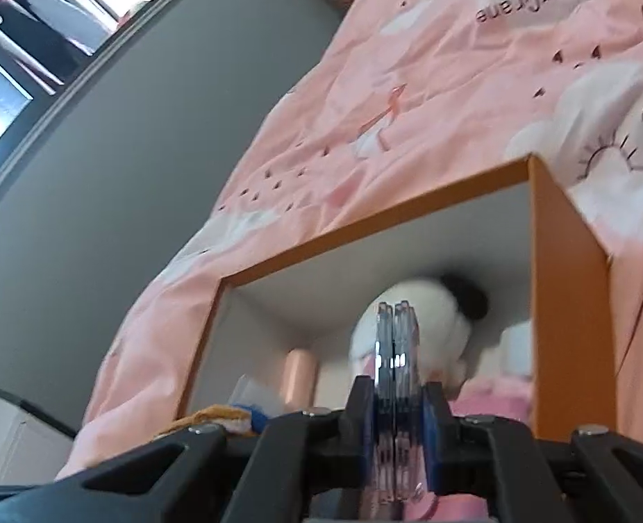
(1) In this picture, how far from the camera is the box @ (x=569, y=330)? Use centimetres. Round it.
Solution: Depth: 23 cm.
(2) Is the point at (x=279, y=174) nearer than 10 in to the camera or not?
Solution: no
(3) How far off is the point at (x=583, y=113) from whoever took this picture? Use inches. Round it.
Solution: It's roughly 14 in from the lens.
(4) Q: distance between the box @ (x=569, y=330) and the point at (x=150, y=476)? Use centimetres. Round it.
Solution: I'd say 21 cm.
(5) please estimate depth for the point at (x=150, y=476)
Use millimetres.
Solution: 77 mm or so.
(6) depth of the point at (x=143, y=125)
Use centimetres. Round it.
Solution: Close to 165 cm.
